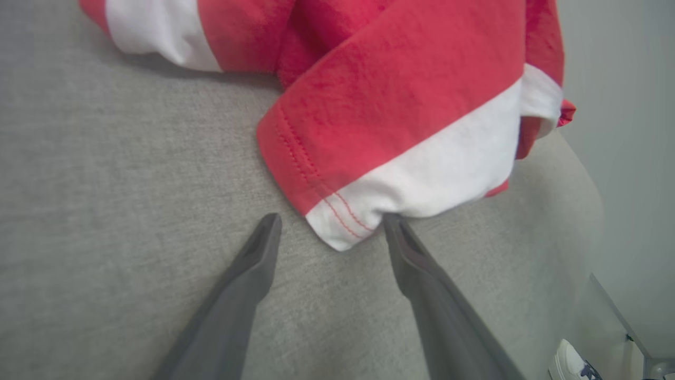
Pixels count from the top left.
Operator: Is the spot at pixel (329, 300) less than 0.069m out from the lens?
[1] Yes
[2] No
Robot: 2
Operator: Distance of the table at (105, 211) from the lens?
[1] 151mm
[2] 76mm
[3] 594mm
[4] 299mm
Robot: 2
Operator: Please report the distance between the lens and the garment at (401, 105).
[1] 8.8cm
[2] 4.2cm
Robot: 1
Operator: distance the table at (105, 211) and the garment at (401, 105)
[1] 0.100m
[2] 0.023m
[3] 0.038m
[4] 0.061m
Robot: 1
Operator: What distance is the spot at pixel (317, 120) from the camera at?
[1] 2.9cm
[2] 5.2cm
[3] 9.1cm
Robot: 3
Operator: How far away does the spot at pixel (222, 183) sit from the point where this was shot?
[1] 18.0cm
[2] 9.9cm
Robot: 2
